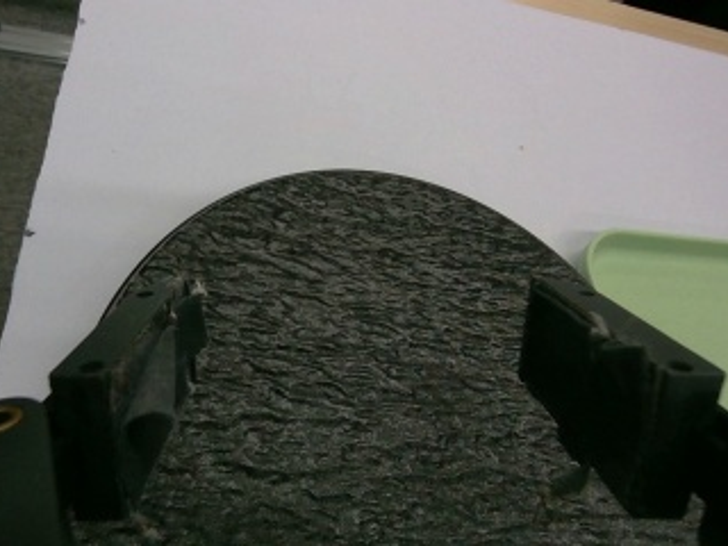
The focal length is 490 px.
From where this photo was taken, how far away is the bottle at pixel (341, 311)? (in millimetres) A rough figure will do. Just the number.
can't see any bottle
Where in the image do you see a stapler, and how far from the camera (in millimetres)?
not in view
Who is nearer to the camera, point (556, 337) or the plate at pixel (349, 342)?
point (556, 337)
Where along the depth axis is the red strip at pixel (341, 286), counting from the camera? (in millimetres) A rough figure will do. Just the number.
not found
